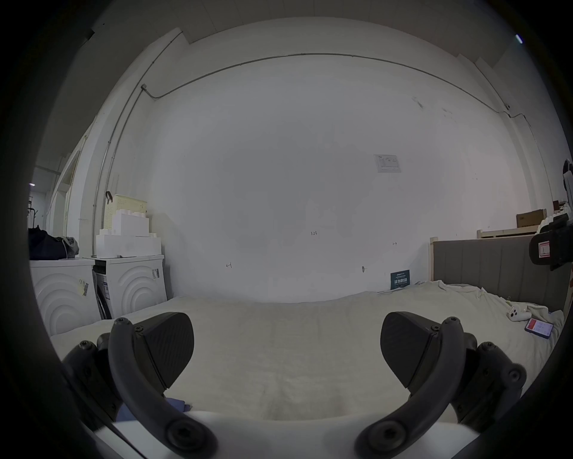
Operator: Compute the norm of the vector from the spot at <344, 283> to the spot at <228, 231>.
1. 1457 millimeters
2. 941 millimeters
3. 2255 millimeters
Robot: 2. 941 millimeters
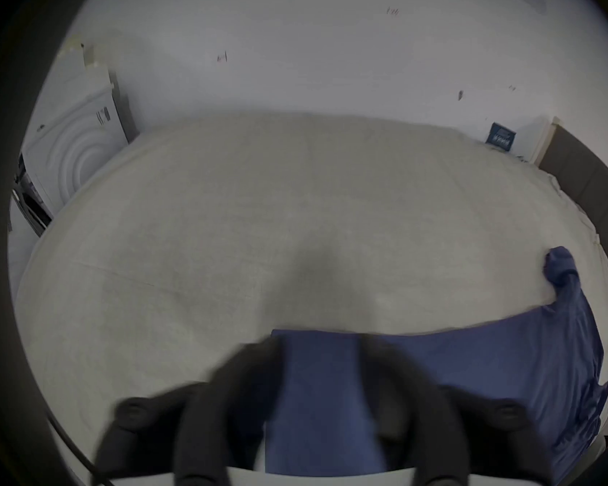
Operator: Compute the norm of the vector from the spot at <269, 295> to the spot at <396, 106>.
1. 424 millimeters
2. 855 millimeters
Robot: 2. 855 millimeters
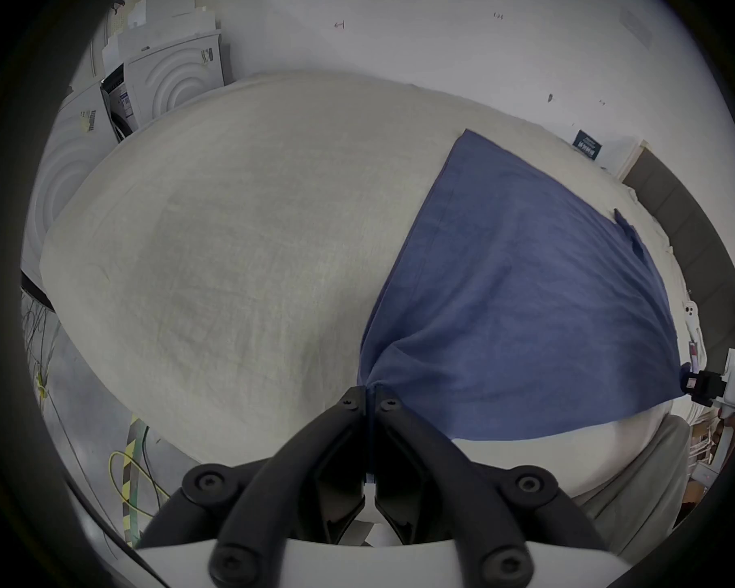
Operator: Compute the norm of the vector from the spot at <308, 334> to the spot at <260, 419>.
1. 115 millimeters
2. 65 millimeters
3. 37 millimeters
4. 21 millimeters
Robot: 2. 65 millimeters
